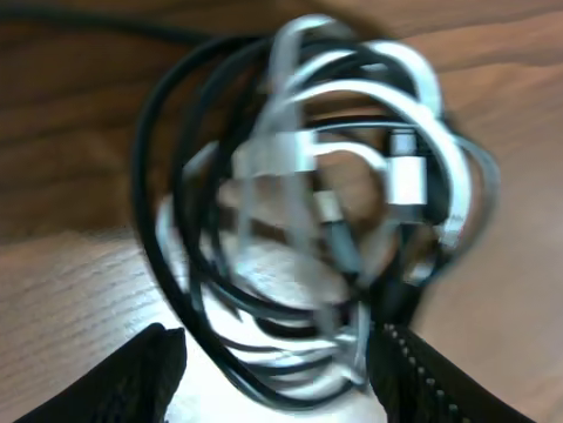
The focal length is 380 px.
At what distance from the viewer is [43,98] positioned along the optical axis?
103 mm

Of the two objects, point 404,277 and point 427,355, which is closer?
point 427,355

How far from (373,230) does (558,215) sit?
0.345ft

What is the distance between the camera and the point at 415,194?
0.13 meters

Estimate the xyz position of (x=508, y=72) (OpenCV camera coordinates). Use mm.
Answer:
(91, -56, 153)

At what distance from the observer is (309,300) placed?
14.7 cm

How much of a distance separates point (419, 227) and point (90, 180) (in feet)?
0.38

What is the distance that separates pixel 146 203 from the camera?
0.12 metres

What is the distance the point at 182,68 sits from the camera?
11.2 cm

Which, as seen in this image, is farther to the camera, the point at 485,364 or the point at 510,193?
the point at 485,364

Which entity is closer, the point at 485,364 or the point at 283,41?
the point at 283,41

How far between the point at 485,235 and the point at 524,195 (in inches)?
1.05

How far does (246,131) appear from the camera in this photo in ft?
0.39

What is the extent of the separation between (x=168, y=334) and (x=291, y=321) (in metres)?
0.07

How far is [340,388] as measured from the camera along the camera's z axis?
156 millimetres

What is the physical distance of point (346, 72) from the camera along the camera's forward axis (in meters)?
0.12

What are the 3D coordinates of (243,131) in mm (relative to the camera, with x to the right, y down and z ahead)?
(-12, -25, 120)
